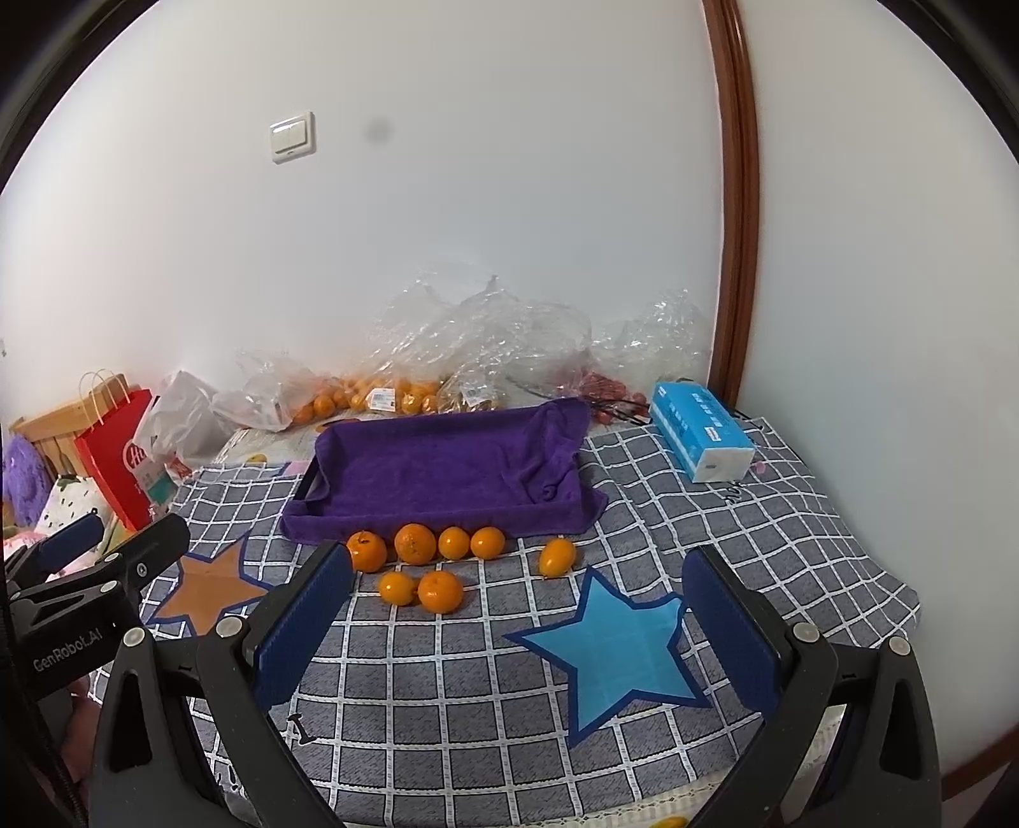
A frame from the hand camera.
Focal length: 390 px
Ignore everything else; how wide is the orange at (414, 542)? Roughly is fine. Best guess: 4 cm.
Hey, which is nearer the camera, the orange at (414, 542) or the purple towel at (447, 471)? The orange is closer.
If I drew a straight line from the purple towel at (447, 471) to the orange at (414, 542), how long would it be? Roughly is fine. About 15 cm apart.
